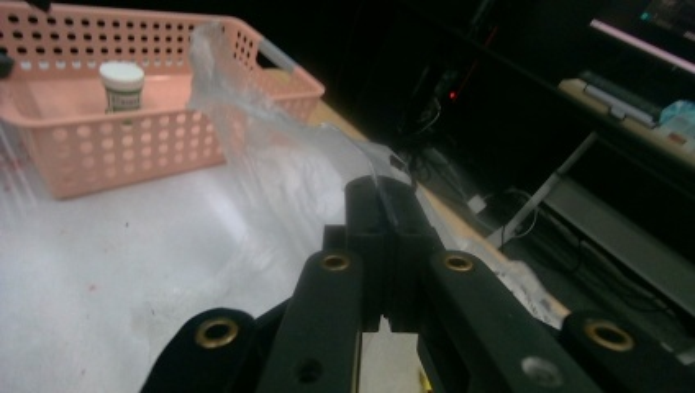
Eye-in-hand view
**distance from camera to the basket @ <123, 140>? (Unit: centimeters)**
around 29.5cm

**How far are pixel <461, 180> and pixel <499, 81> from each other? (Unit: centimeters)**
around 52.8cm

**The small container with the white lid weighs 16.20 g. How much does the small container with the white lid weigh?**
It weighs 16.20 g.

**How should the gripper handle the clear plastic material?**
Pinch it gently and lift it slowly, since thin plastic can tear or snag.

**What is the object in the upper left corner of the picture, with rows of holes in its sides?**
It is a pink plastic basket.

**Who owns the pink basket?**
I can't tell who owns the basket from the photo.

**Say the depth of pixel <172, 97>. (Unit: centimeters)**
around 45.8cm

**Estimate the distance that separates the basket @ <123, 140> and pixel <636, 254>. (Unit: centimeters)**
around 171.8cm

